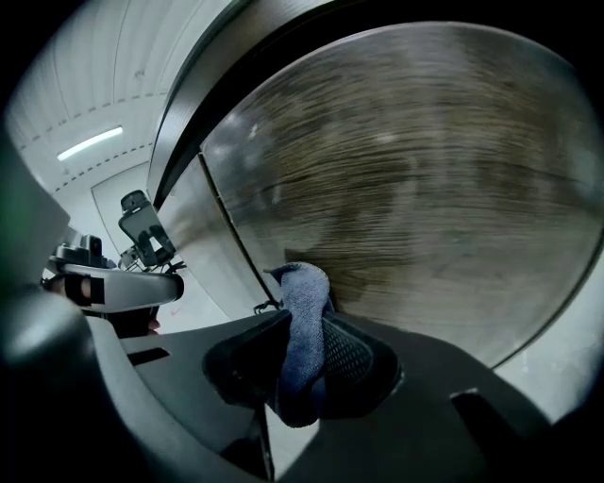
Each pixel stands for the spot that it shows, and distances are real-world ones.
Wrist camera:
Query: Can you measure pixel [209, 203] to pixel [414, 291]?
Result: About 20.7 cm.
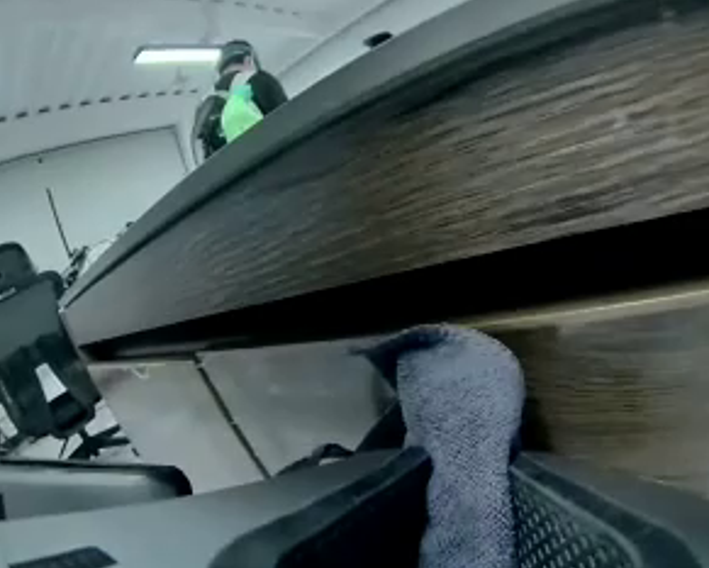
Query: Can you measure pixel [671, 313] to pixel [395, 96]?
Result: About 10.0 cm.
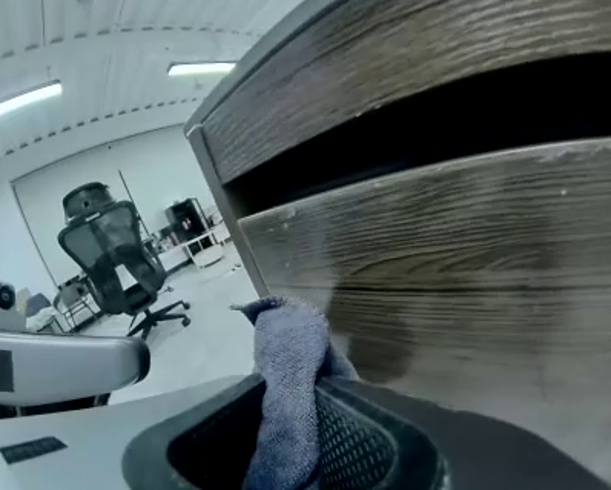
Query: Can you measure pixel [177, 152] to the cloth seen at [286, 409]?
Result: About 474.0 cm.
